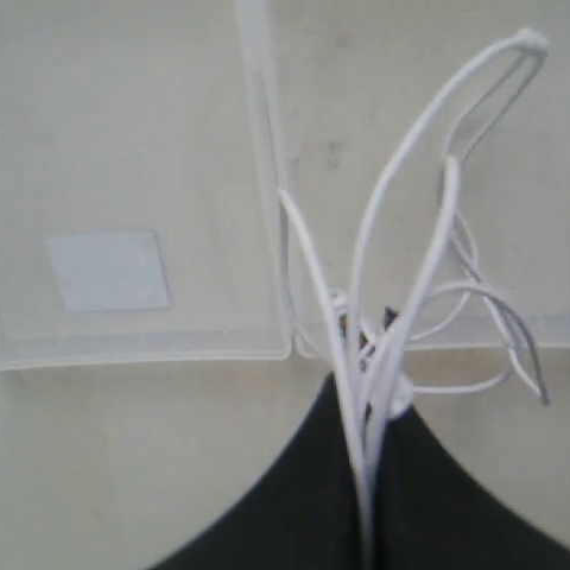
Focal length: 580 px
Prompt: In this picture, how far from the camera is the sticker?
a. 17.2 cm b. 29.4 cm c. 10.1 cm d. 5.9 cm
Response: a

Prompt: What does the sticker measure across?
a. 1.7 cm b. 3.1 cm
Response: b

